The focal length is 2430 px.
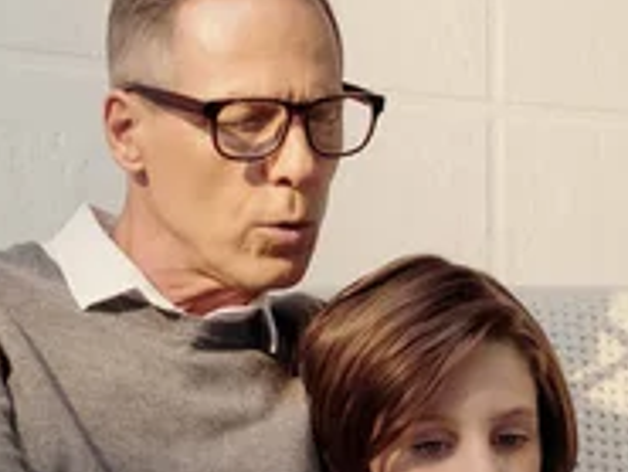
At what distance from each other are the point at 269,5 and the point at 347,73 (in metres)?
0.86

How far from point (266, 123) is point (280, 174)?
0.04 metres

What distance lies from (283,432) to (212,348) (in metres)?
0.09

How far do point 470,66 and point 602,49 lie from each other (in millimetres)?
174

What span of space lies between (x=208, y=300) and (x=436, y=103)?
0.88 meters

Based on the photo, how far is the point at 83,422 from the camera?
1.72 m

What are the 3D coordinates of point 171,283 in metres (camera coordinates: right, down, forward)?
(-0.11, 0.04, 1.86)

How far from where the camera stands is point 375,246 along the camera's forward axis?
2.64m

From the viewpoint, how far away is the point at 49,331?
1.76m

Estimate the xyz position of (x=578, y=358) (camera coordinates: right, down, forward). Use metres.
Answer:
(0.23, 0.11, 2.10)

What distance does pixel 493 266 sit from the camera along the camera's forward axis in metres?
2.71

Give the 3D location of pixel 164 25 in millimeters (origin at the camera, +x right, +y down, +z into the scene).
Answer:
(-112, -158, 1830)

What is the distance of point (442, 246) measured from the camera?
8.80 ft

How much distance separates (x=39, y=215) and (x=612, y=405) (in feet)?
2.29

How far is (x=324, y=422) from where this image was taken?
1752 mm

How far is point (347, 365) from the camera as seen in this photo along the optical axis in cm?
173

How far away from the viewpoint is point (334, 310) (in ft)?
5.85

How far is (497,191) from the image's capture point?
107 inches
